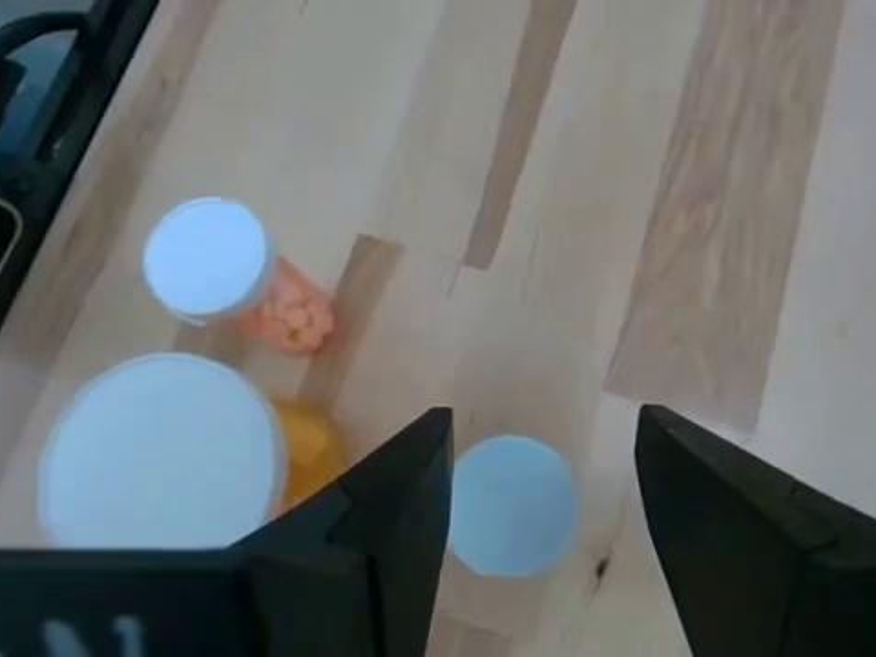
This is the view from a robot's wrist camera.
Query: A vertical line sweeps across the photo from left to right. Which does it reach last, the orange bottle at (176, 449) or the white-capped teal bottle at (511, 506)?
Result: The white-capped teal bottle.
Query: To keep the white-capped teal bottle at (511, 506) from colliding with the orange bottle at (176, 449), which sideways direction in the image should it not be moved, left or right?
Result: Left.
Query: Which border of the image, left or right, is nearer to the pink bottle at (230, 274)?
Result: Left.
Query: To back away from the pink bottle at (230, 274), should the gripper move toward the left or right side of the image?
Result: Right.
